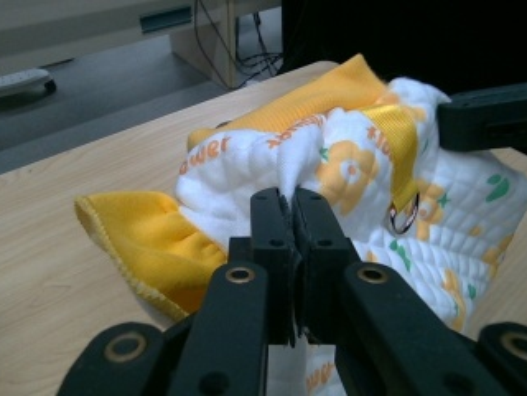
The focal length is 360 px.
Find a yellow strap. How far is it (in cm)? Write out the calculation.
Pixel: (396, 124)
Edges: (385, 105), (414, 197)
Size in the image = sqrt((414 - 385)^2 + (197 - 105)^2) = 96 px
Actual size: about 4.3 cm
Distance from the camera = focal length * actual size / size in the image = 360 * 4.3 / 96 = 16.1 cm
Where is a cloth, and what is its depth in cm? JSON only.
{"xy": [340, 141], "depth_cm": 12.4}
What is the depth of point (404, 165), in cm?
15.3
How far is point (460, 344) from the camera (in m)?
0.05
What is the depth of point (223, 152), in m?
0.13
